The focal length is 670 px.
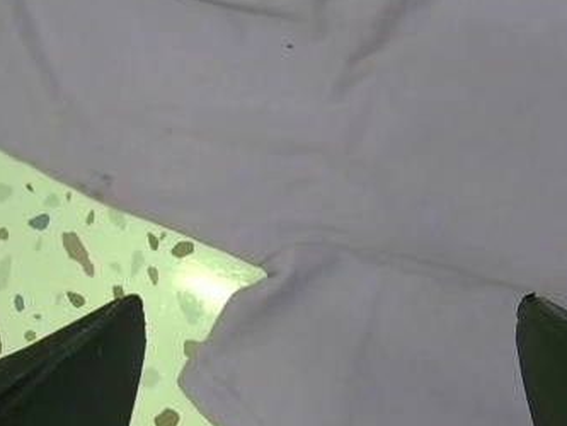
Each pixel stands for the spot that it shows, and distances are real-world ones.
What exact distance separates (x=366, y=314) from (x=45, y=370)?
0.728ft

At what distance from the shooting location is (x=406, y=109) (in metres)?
0.308

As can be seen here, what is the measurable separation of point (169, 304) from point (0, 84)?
0.176 m

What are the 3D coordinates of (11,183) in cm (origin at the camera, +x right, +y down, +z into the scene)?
(-16.0, -1.7, 40.8)

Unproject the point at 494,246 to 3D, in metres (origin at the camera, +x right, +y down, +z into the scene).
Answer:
(0.092, 0.015, 0.287)

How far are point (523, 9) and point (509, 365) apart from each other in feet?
0.509

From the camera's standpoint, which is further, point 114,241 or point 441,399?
point 114,241

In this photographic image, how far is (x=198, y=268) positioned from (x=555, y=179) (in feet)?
0.591

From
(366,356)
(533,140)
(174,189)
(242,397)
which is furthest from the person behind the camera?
(174,189)

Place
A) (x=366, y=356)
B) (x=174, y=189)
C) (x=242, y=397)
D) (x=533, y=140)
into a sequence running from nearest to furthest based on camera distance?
1. (x=533, y=140)
2. (x=366, y=356)
3. (x=242, y=397)
4. (x=174, y=189)

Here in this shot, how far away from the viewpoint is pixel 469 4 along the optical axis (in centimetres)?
29.8

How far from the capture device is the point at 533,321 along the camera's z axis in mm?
134

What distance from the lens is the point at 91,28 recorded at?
1.276 feet

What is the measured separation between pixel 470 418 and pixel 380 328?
0.185 ft

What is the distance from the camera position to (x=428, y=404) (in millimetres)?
295

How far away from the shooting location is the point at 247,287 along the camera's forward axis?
334 mm

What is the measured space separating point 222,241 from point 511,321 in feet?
0.483

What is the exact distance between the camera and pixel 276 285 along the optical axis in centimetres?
32.8

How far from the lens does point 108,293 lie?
37.3cm

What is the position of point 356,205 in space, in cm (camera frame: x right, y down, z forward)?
(3.5, -0.3, 31.5)

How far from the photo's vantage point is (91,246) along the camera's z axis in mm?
380

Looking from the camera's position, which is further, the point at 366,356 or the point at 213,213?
the point at 213,213

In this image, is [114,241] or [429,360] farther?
[114,241]
